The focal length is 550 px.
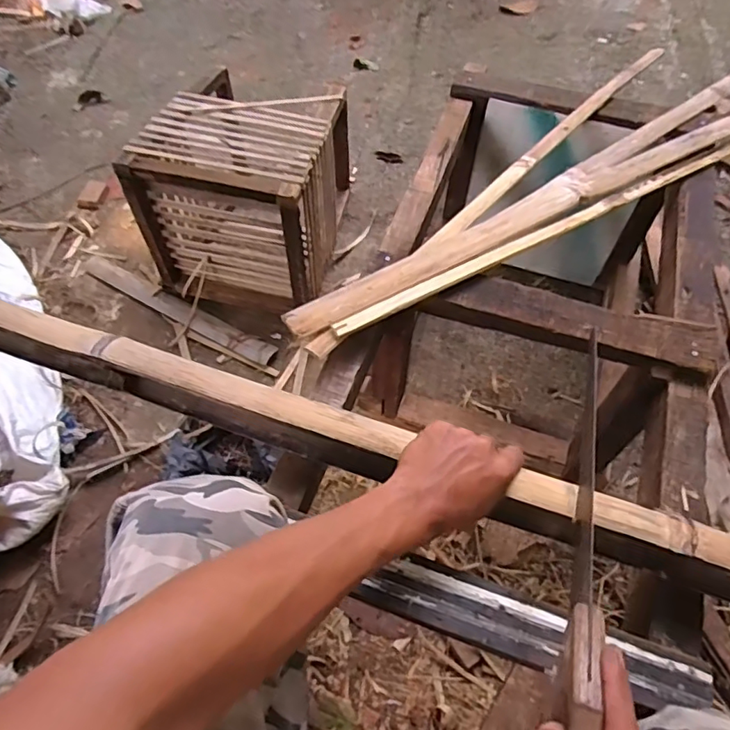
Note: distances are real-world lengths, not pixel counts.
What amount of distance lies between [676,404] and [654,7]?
1.671 metres

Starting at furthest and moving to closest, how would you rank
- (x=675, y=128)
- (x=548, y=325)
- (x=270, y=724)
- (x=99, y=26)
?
(x=99, y=26), (x=675, y=128), (x=548, y=325), (x=270, y=724)

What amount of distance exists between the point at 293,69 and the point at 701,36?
1175 mm

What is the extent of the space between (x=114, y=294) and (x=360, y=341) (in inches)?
27.89

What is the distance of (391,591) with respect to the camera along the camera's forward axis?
472 mm

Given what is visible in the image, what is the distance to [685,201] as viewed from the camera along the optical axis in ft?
2.455

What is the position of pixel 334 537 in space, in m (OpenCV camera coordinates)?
(-0.020, 0.110, 0.351)

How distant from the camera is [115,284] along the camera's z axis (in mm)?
1121

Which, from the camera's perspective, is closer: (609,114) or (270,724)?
(270,724)

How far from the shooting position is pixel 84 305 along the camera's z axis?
1107 millimetres

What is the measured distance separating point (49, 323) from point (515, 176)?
0.590m

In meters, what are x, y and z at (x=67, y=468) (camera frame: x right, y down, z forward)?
(-0.493, 0.171, 0.908)

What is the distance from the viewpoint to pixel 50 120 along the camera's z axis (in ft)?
4.785

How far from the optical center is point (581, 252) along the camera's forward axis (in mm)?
1033

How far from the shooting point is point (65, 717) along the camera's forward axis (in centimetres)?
21.5

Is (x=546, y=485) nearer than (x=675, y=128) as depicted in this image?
Yes

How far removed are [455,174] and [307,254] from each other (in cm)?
31.0

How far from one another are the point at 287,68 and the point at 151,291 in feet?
2.810

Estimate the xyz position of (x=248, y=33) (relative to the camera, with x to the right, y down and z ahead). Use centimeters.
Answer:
(-35.7, -101.5, 168.2)

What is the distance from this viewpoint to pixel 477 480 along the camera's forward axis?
0.440 meters

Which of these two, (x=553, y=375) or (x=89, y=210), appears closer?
(x=553, y=375)

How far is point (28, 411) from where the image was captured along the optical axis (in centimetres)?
92.4

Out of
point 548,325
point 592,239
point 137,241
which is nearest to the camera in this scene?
point 548,325
